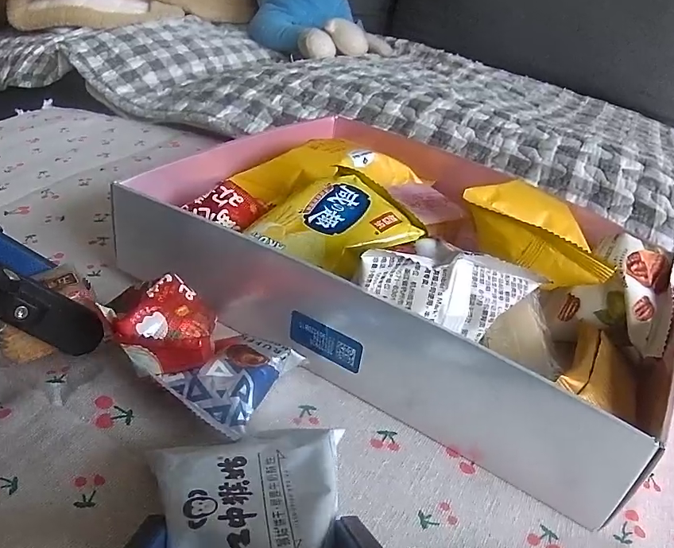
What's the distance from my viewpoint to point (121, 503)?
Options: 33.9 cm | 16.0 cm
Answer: 16.0 cm
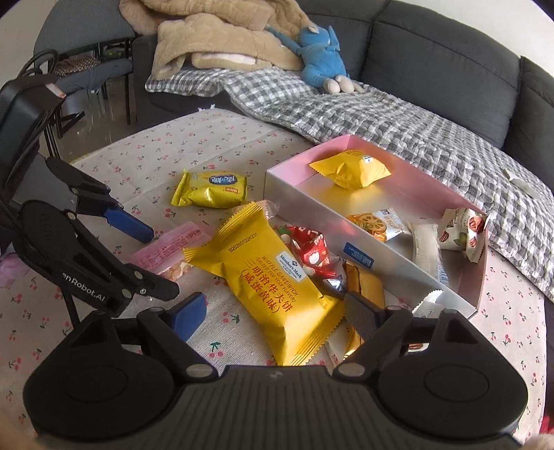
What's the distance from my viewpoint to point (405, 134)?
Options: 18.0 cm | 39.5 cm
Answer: 39.5 cm
